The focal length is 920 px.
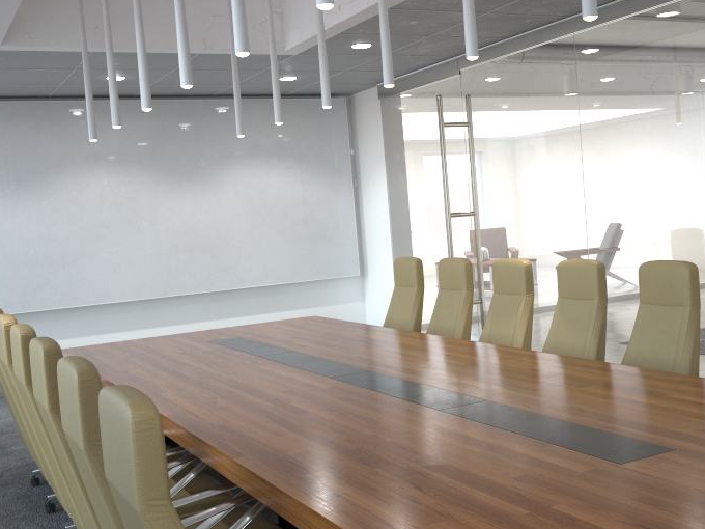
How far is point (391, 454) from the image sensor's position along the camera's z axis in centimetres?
349

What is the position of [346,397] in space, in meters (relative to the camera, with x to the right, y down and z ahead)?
(-0.03, 0.68, 4.67)

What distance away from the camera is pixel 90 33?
27.6 feet

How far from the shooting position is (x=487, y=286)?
10.2m

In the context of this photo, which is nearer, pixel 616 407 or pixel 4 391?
pixel 616 407

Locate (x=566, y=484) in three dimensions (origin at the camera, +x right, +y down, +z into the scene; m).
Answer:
(0.69, 0.71, 2.92)

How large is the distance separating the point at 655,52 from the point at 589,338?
9.90ft

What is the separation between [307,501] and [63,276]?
350 inches

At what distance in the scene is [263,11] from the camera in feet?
29.9

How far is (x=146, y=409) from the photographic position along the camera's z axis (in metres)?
2.25

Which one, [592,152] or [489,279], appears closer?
[592,152]

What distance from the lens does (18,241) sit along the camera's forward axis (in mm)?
11008

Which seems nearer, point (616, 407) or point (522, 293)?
point (616, 407)

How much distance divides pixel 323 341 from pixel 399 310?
1510 mm

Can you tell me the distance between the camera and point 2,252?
10.9 m

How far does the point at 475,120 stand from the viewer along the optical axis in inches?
399

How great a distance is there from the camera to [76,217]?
1128cm

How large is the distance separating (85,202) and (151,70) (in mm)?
2263

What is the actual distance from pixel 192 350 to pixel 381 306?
19.4 ft

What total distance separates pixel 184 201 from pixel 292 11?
12.1 feet

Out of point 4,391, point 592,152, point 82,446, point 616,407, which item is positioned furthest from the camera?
point 592,152

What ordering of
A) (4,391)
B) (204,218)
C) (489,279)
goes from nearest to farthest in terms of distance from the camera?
(4,391), (489,279), (204,218)

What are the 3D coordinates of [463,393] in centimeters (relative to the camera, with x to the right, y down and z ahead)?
(55, 64, 451)
